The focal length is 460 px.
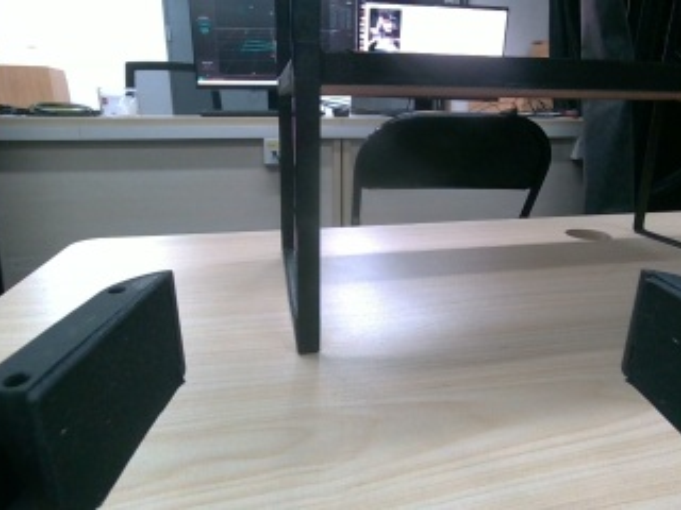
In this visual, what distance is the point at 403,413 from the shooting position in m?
0.22

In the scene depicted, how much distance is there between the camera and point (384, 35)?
5.916 feet

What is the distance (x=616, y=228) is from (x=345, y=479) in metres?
0.52

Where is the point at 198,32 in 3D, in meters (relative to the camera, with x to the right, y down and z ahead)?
(-0.512, -0.808, 1.694)

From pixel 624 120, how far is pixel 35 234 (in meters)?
1.67

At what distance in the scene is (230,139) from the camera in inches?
49.23

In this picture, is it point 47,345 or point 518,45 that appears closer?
point 47,345

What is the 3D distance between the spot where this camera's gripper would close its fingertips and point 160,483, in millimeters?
131

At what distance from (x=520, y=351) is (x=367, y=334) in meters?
0.09

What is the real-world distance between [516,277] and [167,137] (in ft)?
3.55

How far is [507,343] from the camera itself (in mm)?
283

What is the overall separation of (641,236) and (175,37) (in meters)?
3.67

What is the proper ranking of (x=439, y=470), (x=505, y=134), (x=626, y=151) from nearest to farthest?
(x=439, y=470) → (x=505, y=134) → (x=626, y=151)

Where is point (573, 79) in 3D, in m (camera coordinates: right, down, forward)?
(0.132, -0.100, 0.257)

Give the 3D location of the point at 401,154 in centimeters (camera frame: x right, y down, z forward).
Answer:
(11.4, -18.8, 85.8)

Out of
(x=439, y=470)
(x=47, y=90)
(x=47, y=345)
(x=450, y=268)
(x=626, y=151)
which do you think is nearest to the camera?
(x=47, y=345)

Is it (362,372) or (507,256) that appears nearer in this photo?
(362,372)

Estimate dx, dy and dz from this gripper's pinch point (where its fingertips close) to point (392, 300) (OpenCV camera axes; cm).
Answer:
(2.6, 2.7, 23.8)

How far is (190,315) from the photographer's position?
0.33m

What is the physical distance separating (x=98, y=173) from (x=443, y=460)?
130.0cm

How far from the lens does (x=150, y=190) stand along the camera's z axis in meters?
1.27

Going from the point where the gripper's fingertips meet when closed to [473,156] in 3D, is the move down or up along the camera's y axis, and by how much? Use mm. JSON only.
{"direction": "up", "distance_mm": 197}

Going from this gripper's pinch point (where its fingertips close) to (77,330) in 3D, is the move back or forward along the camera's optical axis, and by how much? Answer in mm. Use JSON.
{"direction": "back", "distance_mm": 40}

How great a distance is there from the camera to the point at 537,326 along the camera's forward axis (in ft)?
1.00

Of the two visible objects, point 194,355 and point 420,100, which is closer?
point 194,355

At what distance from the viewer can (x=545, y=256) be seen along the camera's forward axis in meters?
0.45

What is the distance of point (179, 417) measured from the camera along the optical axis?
21.7 cm
